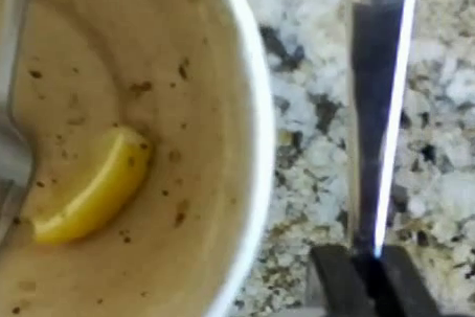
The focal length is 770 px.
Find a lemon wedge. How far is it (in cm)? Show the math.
Position in the image: (106, 188)
Edge pixels: (51, 244), (144, 136)
Apparent span = √((144 − 51)² + (244 − 136)²) = 143 px
True span ≈ 5.3 cm
Distance = focal length × true span / apparent span = 770 × 5.3 / 143 = 28.5 cm
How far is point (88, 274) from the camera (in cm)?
28.7
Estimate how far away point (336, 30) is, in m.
0.267
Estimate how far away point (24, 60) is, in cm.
27.3
